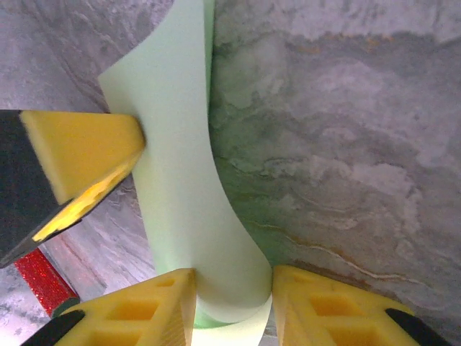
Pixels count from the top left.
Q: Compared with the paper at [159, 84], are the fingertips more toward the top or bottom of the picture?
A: bottom
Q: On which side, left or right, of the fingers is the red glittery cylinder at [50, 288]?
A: left
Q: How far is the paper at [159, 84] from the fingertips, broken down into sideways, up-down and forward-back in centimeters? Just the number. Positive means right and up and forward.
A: -2.7, 5.7, 3.7
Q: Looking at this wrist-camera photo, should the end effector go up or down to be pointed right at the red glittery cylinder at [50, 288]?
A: down
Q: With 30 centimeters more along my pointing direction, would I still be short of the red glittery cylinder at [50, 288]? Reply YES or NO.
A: NO
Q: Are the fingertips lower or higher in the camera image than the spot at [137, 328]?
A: higher
